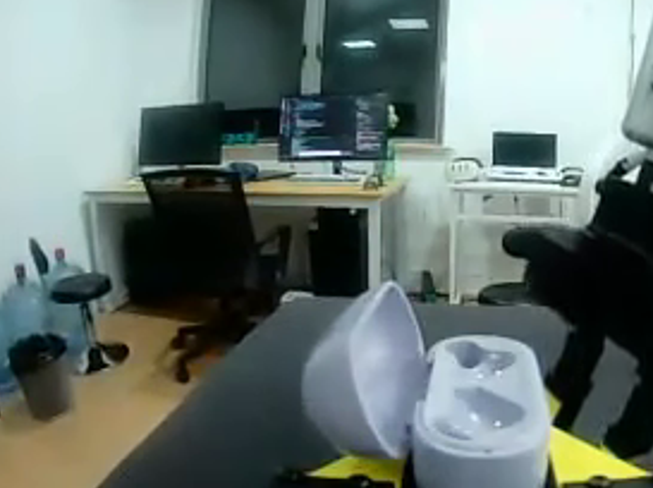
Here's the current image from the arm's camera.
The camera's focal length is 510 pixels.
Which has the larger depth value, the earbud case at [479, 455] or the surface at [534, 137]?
the surface at [534, 137]
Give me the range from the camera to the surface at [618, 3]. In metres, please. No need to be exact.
2.2 metres
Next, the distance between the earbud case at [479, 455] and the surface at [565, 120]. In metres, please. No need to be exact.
2.8 metres
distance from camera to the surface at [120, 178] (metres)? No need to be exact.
2.9 metres
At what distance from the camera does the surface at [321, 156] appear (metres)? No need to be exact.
2.6 metres
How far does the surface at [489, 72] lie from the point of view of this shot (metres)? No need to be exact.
2.6 metres
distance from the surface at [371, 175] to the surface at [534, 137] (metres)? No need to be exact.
0.9 metres
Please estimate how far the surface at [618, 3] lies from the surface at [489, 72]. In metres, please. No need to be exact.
0.9 metres
